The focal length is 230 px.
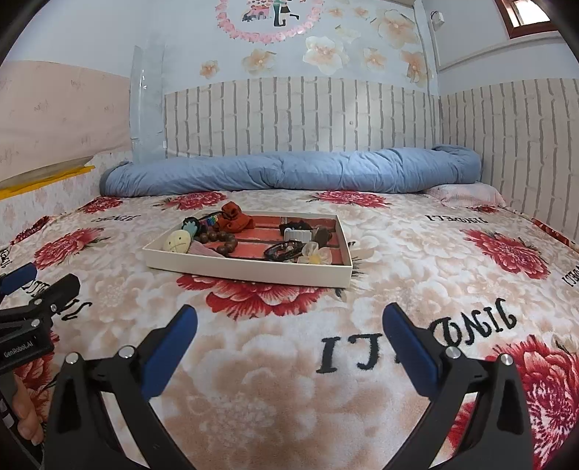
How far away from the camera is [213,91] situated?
114.3 centimetres

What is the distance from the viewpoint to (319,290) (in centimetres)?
30.0

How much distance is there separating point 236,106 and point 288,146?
412 mm

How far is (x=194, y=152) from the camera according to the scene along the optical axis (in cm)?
128.7

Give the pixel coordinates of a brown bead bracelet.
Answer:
[220,242]

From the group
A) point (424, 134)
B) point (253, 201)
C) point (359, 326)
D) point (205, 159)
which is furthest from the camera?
point (424, 134)

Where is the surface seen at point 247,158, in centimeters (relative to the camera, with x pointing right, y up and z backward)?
(-18.5, 34.0, -94.9)

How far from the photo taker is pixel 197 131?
4.060ft

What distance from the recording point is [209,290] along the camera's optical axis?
0.290 meters

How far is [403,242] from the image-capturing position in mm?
420

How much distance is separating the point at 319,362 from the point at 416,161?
972 millimetres

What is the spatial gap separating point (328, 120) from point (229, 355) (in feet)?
4.356

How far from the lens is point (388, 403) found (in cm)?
13.0

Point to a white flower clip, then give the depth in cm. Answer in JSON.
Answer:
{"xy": [316, 253], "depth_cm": 33.3}

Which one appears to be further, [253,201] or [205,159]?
[205,159]

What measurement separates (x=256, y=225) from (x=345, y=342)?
0.366 meters

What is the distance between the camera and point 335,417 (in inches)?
4.94

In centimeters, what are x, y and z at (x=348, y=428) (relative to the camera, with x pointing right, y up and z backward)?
(4.3, -13.9, -11.4)

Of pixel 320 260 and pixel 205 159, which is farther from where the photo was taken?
pixel 205 159

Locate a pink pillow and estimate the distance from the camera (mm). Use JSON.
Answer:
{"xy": [466, 194], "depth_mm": 748}
